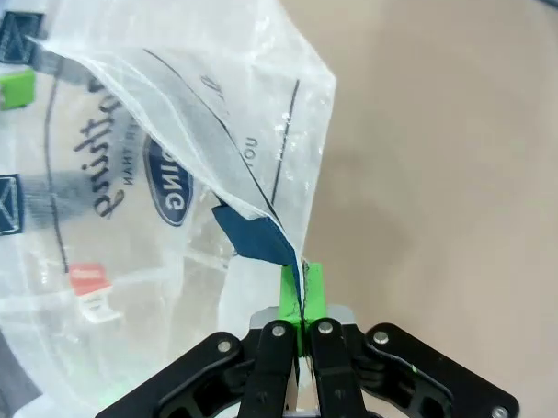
The z-distance from the camera to the point at [403, 292] is 335 millimeters.
Between the point at [381, 129] and the point at [275, 335], the distance is 279 millimeters.
The direct distance between the point at [393, 299] and the point at [441, 192] works out to 126 millimeters.
